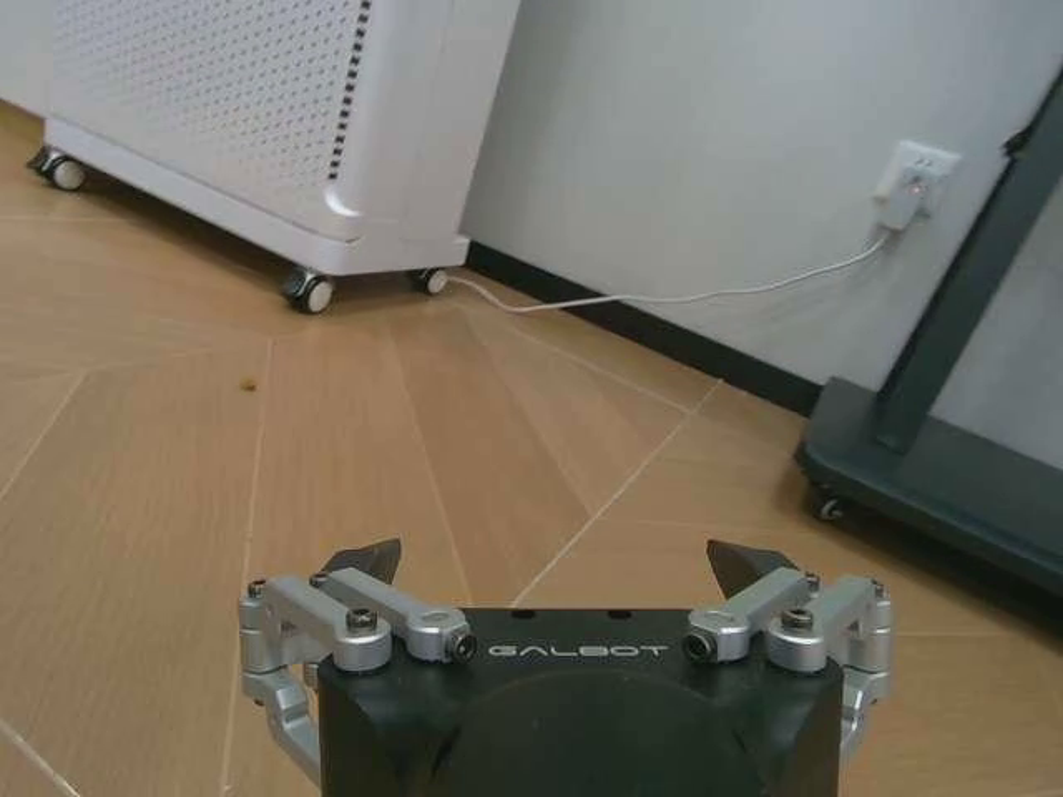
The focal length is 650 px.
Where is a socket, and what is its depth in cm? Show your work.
Pixel: (932, 165)
Opposite edges: (889, 163), (943, 189)
Size in the image = sqrt((943 - 889)**2 + (189 - 163)**2) = 60 px
Real size ~ 8.2 cm
Distance from the camera = focal length * real size / size in the image = 650 * 8.2 / 60 = 88.8 cm
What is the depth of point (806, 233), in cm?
101.8
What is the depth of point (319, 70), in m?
0.719
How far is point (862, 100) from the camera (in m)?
0.946
